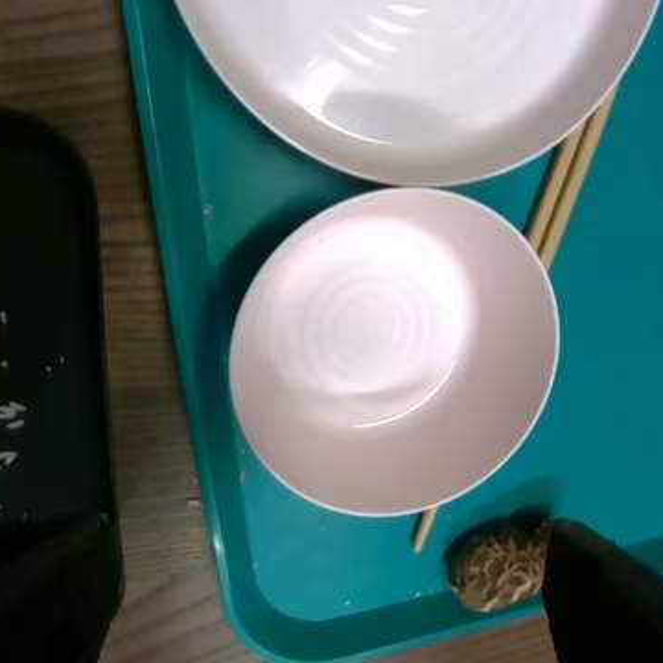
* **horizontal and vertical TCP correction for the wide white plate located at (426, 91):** 3.5 cm to the right and 5.5 cm up.
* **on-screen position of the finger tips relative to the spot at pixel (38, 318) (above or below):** Below.
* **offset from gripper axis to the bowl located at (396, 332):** 2.6 cm to the right and 3.6 cm down.
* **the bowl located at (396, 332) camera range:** 24.6 cm.
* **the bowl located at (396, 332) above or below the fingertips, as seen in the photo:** Above.
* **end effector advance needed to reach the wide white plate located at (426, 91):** 17.4 cm.
